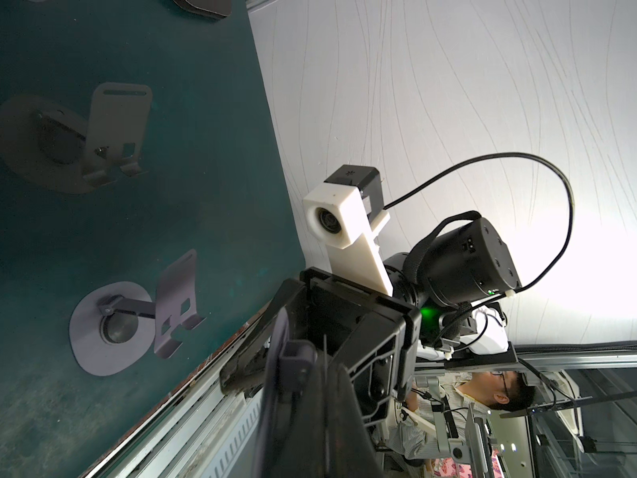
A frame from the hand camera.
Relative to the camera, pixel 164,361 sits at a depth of 13 in.
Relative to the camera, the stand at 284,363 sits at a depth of 4 in.
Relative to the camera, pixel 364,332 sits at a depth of 7 in.
